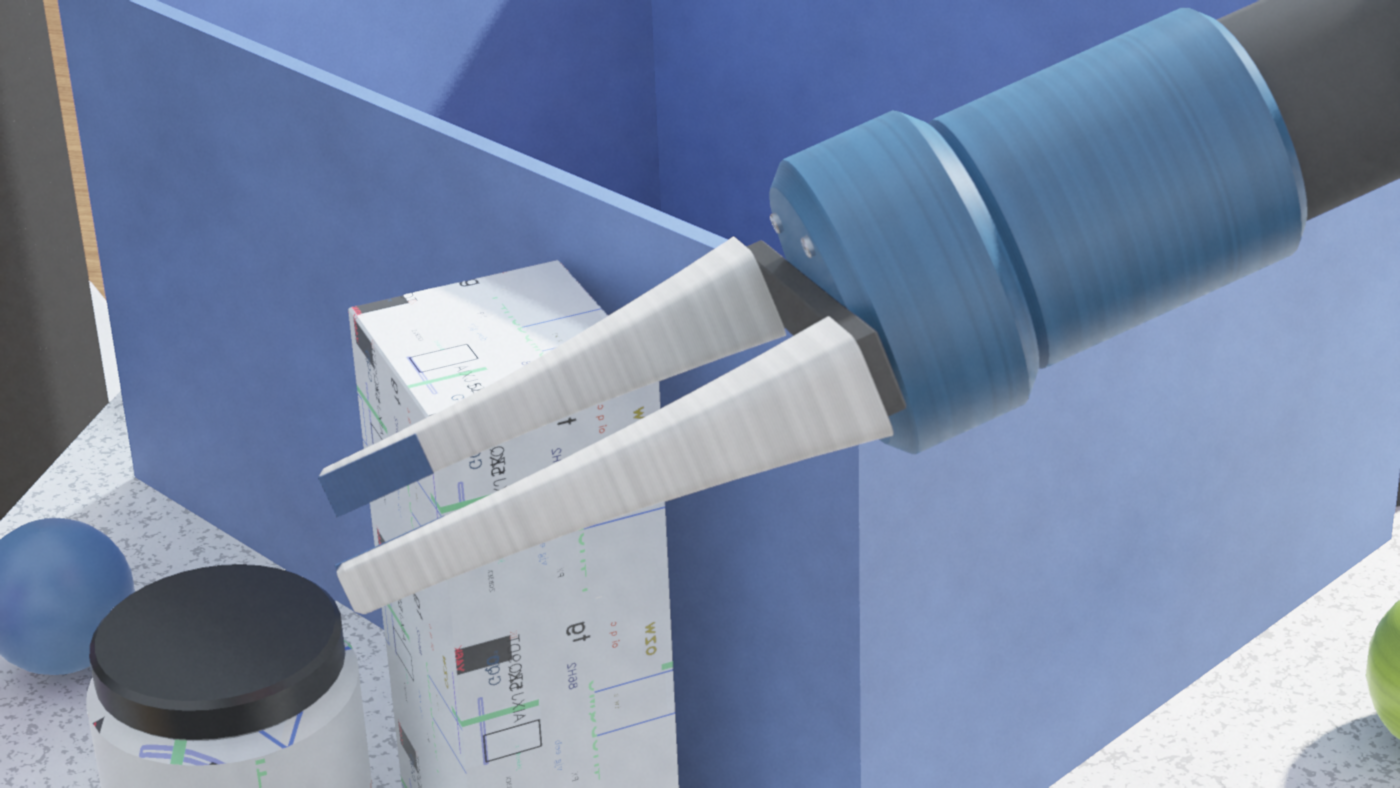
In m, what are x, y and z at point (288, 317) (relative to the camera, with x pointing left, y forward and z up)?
(0.147, 0.975, 0.027)

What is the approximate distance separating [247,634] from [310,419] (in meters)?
0.16

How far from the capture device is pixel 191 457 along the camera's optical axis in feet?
3.51

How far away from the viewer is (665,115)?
4.095 ft

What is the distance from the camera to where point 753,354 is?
792 mm

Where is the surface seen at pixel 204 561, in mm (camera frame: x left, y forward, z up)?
(192, 1056, -65)

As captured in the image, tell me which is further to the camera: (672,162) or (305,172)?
(672,162)

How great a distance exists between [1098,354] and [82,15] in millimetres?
402

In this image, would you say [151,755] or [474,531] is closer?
[474,531]

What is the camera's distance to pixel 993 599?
2.796ft

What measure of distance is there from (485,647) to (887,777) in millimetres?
136

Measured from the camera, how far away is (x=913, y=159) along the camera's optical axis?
1.996 feet

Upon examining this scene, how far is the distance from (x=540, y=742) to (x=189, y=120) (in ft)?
0.94

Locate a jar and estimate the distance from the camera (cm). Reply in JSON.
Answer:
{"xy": [227, 685], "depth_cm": 82.2}

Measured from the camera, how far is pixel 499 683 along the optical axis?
80.7cm

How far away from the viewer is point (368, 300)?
0.93 m

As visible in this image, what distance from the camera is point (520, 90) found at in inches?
46.67
